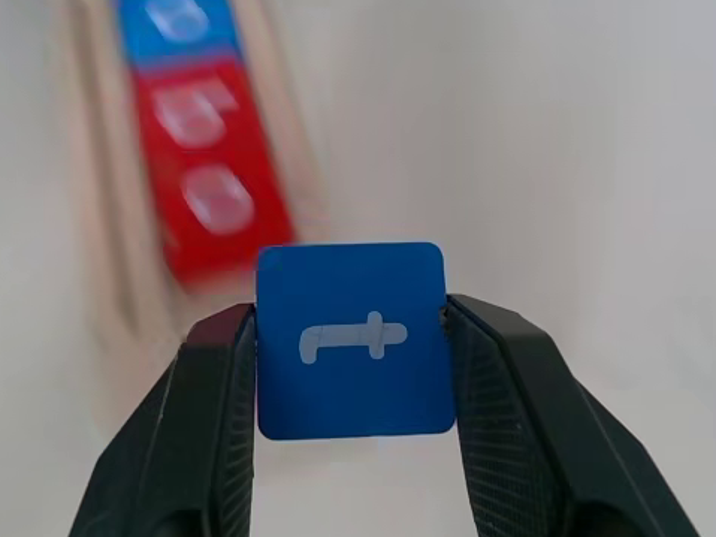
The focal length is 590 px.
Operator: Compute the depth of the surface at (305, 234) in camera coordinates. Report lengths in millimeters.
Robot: Roughly 142 mm.
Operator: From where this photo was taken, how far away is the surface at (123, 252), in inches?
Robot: Roughly 5.2 in.
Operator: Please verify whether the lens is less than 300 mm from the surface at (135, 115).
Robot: Yes.
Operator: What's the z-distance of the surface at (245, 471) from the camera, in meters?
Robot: Roughly 0.077 m.
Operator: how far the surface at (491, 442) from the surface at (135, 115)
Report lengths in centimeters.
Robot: Roughly 11.5 cm.
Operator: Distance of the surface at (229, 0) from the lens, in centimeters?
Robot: Roughly 15.8 cm.
